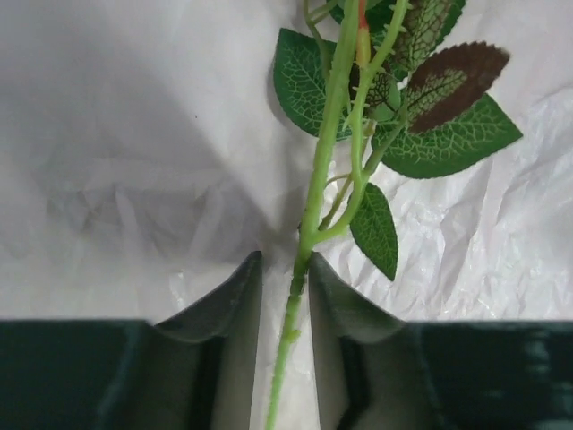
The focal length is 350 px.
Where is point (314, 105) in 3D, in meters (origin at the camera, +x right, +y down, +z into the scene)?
(0.009, -0.040, 0.123)

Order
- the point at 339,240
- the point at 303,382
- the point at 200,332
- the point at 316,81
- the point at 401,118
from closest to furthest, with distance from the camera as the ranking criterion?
the point at 200,332, the point at 401,118, the point at 316,81, the point at 339,240, the point at 303,382

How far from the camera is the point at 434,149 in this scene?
0.331ft

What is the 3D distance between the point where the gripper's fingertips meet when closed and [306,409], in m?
0.09

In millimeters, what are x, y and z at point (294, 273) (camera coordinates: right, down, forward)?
(2, 23, 146)

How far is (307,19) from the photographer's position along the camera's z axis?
0.12 metres

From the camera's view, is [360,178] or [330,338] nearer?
[330,338]

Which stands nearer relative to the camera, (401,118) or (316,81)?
(401,118)

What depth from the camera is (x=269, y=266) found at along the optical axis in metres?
0.15

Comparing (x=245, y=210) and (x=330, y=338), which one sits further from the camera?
(x=245, y=210)

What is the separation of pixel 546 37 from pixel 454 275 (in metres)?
0.10

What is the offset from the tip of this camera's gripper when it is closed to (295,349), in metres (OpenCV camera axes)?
(0.004, 0.044, 0.014)

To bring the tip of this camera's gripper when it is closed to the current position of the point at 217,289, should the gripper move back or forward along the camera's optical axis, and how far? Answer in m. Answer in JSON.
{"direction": "back", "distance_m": 0.048}

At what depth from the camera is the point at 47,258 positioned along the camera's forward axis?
132mm

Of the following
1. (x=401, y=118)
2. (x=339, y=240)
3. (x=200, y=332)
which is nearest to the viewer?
(x=200, y=332)

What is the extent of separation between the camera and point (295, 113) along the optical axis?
0.12m

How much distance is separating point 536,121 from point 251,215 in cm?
11.9

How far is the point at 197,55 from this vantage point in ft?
0.38

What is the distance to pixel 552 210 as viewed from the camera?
152 millimetres

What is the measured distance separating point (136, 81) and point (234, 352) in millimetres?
95

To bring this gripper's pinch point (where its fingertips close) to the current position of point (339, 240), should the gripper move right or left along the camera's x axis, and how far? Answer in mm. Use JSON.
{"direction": "right", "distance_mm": 23}

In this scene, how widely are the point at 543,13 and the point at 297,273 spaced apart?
131 mm

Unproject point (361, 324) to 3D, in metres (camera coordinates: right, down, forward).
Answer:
(0.015, 0.023, 0.074)

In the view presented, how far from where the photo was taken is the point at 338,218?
0.460 ft

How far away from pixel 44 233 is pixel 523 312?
213mm

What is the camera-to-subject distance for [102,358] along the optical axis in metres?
0.03
